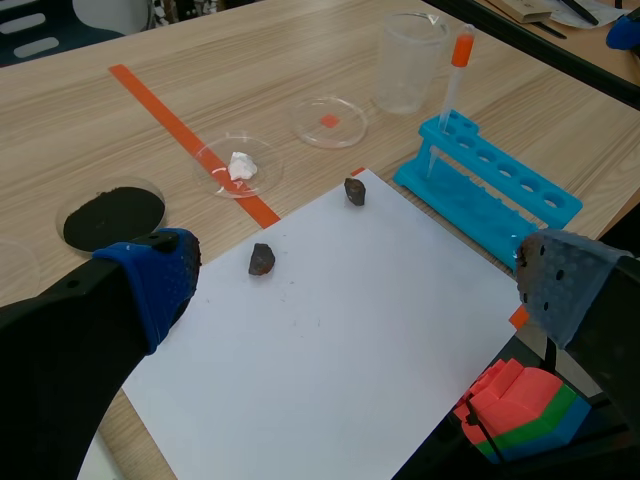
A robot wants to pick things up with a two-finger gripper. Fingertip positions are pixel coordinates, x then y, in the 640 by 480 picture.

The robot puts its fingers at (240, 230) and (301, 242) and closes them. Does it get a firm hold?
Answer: No

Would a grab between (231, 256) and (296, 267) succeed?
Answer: Yes

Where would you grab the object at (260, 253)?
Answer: [[239, 260], [287, 266]]

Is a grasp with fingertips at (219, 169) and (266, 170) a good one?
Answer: Yes

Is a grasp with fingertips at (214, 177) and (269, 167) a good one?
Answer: Yes

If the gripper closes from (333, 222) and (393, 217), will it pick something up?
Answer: No

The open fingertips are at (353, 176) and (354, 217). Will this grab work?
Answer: Yes

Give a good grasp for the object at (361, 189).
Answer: [[330, 193], [377, 198]]

